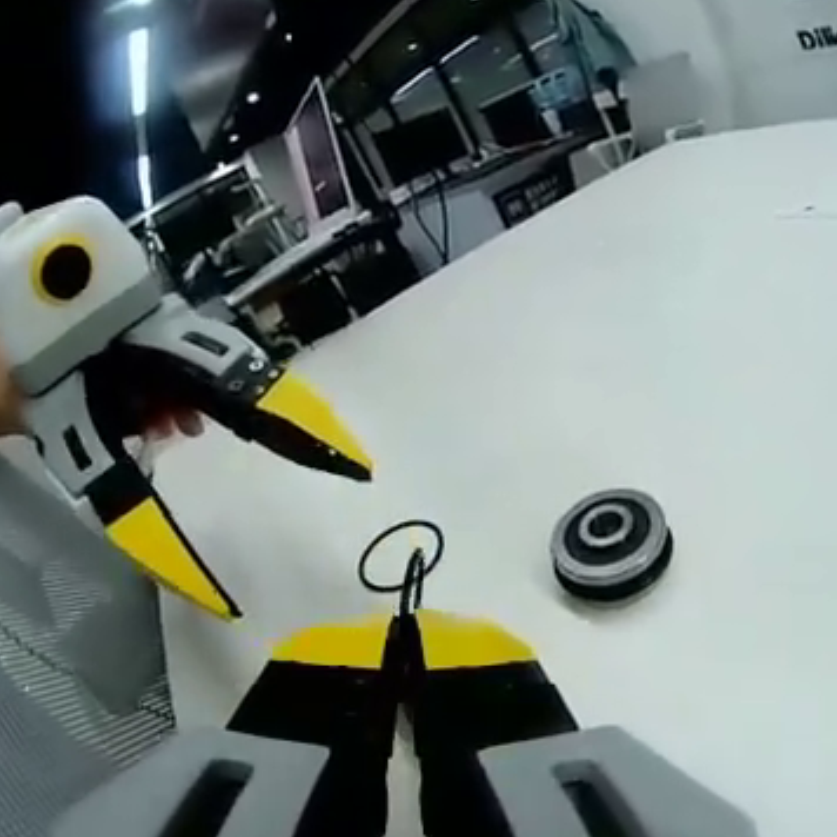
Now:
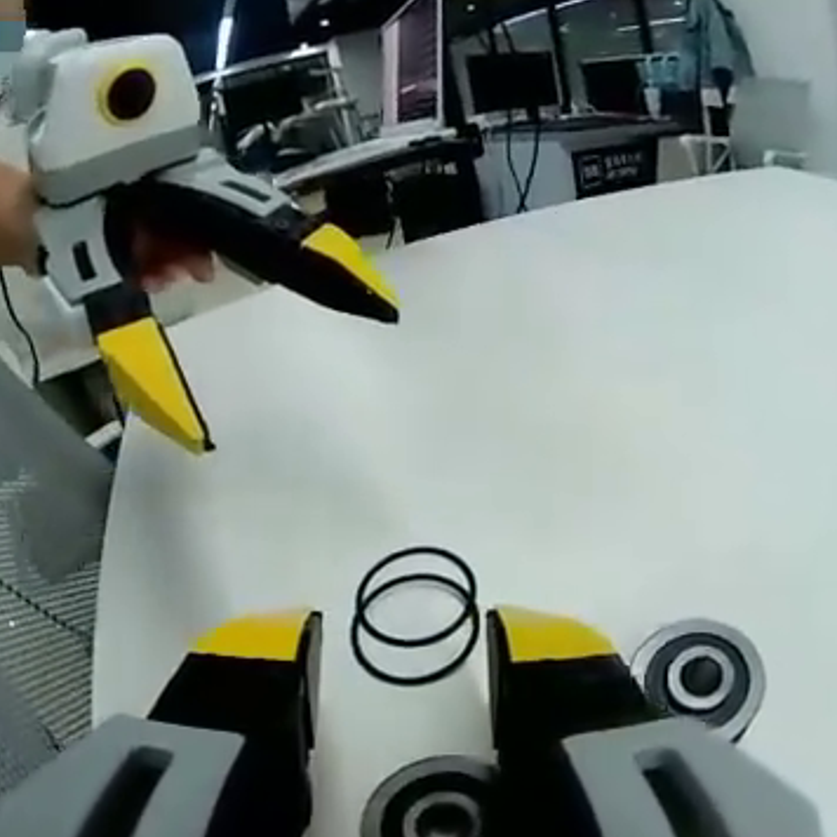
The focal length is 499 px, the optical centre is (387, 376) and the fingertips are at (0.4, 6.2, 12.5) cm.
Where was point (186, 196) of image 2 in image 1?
[155, 357]
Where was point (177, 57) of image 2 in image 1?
[102, 217]
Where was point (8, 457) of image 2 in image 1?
[69, 581]
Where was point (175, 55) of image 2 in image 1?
[99, 216]
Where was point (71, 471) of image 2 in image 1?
[123, 588]
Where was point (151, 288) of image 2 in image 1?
[155, 439]
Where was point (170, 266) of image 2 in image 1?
[167, 417]
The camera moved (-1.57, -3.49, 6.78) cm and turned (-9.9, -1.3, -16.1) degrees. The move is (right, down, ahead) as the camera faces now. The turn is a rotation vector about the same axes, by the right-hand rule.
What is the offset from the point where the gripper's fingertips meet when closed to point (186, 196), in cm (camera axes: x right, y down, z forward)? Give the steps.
Same point in image 1: (155, 357)
Lens distortion: too large to triangulate
Estimated depth ≈ 19.5 cm
Right of the camera ≈ -8.7 cm
Down from the camera ≈ -7.9 cm
Offset = (right, down, depth) − fingertips = (-8.7, -7.9, 19.5) − (0.4, 6.2, 12.5) = (-9.1, -14.1, 7.0) cm
Between the fingers? no
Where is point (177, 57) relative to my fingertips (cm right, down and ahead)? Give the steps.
Same point in image 1: (102, 217)
Lens distortion: too large to triangulate
Estimated depth ≈ 16.7 cm
Right of the camera ≈ -9.0 cm
Down from the camera ≈ -13.6 cm
Offset = (right, down, depth) − fingertips = (-9.0, -13.6, 16.7) − (0.4, 6.2, 12.5) = (-9.4, -19.8, 4.2) cm
Between the fingers? no
